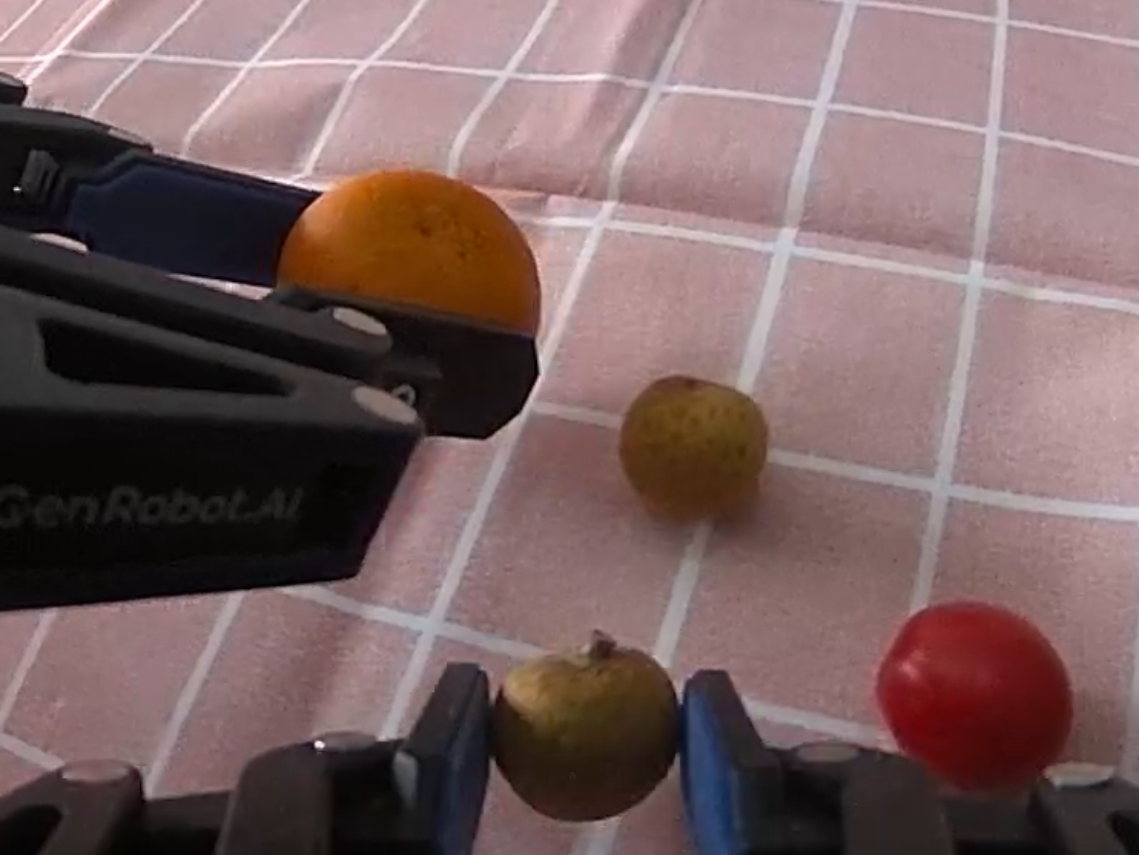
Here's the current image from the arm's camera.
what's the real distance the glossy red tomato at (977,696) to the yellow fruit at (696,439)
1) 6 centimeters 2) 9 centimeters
1) 6 centimeters
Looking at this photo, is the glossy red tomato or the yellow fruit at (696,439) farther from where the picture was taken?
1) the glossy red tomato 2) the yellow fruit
2) the yellow fruit
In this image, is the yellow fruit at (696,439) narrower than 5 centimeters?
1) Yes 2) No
1) Yes
